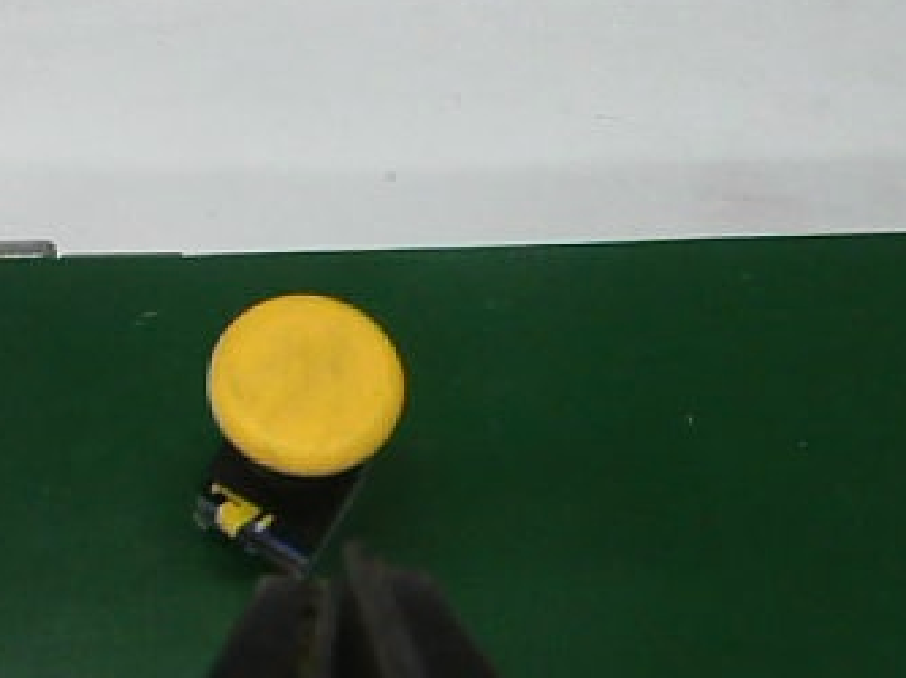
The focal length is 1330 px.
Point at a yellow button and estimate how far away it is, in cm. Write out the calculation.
Position in the image: (305, 383)
Endpoints: (207, 385), (402, 385)
Size in pixels = 402 - 207 = 195 px
Actual size: about 4.0 cm
Distance = focal length * actual size / size in pixels = 1330 * 4.0 / 195 = 27.3 cm
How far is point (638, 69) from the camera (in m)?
0.48
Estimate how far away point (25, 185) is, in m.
0.43
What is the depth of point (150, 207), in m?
0.43
